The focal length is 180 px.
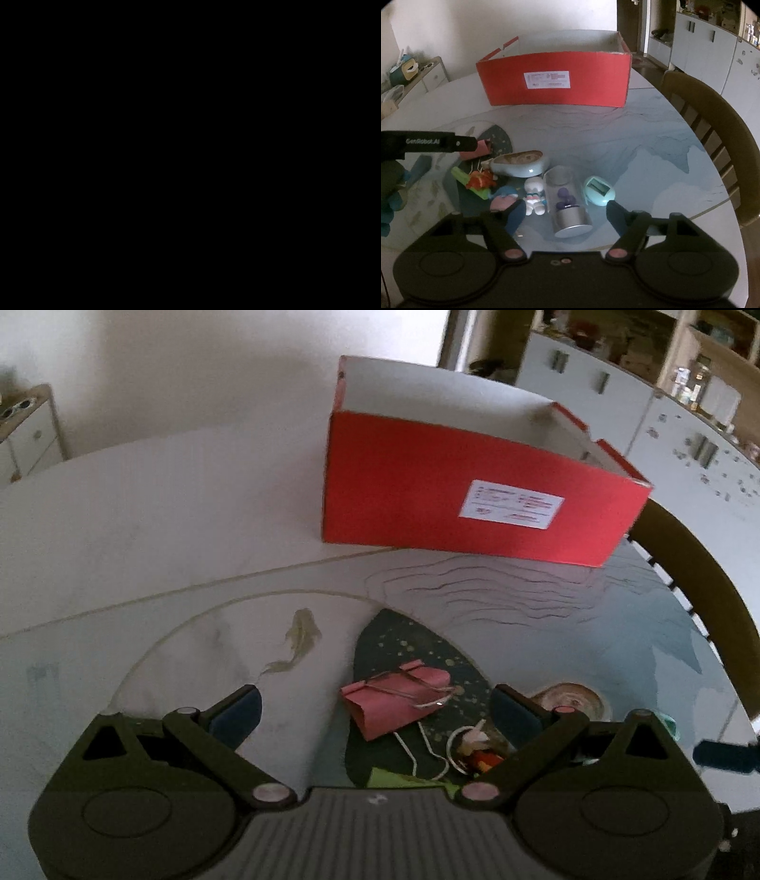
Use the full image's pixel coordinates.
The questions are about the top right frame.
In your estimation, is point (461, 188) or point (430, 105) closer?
point (461, 188)

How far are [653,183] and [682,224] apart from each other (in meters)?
0.128

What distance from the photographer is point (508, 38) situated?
89.2cm

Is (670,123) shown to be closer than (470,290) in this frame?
No

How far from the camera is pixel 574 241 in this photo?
0.542 ft

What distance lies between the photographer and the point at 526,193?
7.68 inches

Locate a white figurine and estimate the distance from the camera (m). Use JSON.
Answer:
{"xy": [535, 196], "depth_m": 0.181}

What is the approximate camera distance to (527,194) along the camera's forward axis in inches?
7.36

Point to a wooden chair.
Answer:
(713, 133)

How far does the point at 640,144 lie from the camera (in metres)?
0.238

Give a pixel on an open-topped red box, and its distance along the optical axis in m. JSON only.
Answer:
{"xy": [556, 80], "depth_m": 0.271}

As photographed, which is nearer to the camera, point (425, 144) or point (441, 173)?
point (425, 144)

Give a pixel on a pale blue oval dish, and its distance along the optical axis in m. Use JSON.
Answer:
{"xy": [521, 163], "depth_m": 0.200}

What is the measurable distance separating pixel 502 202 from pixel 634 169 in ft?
0.530

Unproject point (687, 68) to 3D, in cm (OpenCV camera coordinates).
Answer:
(146.6, -112.9, 155.6)

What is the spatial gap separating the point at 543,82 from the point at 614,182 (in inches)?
7.87

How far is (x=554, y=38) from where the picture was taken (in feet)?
1.222

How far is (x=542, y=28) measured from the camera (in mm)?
886

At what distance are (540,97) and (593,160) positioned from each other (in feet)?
0.531

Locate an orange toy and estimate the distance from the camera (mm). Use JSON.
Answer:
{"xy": [479, 180], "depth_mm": 185}

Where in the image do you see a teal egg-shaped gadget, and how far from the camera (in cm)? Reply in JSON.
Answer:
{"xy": [600, 191], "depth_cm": 17.9}

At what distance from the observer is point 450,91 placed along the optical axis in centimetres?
44.3

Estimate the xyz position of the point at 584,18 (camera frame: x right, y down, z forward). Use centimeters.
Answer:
(11.0, -92.5, 86.0)
